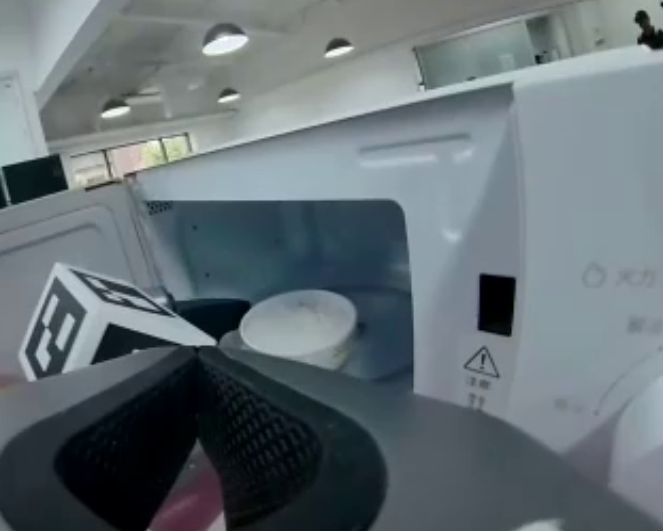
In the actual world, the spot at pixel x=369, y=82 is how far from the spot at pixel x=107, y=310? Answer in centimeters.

623.4 centimeters

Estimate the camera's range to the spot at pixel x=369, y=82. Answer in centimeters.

539.1 centimeters

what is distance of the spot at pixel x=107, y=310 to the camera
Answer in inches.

4.6 inches

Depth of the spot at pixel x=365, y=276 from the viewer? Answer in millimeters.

455 millimeters

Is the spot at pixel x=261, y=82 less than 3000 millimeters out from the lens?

no

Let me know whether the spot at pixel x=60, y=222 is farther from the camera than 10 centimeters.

yes

